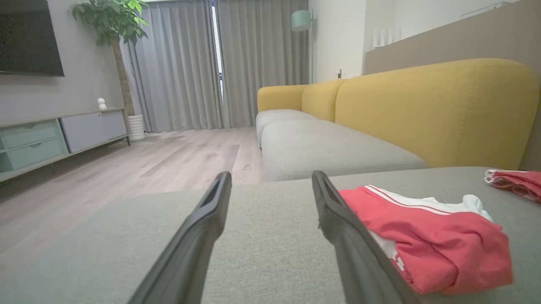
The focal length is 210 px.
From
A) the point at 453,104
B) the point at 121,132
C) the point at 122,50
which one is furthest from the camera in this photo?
the point at 122,50

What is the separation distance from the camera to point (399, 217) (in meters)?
0.23

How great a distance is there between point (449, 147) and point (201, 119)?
3625 mm

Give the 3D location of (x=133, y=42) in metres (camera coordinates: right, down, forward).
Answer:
(-1.843, -1.605, 2.694)

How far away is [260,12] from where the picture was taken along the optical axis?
332.9cm

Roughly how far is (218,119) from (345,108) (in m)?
2.73

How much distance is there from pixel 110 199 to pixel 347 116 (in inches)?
66.32

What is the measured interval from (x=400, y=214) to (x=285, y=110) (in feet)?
8.04

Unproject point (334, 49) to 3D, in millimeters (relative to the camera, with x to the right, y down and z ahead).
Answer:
(757, -1318, 2411)

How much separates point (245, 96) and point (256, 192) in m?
3.49

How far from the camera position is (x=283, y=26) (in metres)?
3.41

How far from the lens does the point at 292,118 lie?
5.936ft

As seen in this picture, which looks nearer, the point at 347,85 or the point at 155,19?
the point at 347,85

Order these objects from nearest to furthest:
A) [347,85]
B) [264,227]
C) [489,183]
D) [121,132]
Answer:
[264,227], [489,183], [347,85], [121,132]

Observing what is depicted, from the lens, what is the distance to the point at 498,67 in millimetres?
603

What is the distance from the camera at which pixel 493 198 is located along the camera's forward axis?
36.4cm

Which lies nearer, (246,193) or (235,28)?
(246,193)

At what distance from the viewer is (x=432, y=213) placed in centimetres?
24.1

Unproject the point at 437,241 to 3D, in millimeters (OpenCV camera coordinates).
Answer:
(162, 78, 195)

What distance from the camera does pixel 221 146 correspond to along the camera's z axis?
2454 mm

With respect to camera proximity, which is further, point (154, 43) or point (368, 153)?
point (154, 43)

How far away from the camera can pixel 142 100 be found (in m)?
3.56

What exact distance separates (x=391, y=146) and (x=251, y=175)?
981 mm
